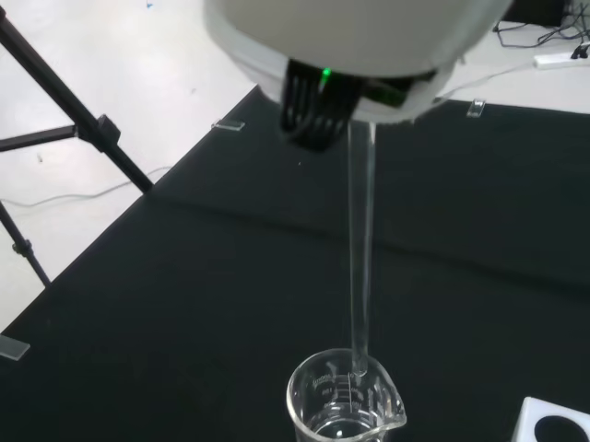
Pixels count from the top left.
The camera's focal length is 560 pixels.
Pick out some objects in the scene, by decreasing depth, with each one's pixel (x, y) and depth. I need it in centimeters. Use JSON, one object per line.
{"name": "white power strip", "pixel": [560, 60], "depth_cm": 240.8}
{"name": "black tripod", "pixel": [100, 133], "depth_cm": 67.5}
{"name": "glass beaker", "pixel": [326, 401], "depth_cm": 40.4}
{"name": "white holder with hole", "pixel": [534, 411], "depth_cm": 34.6}

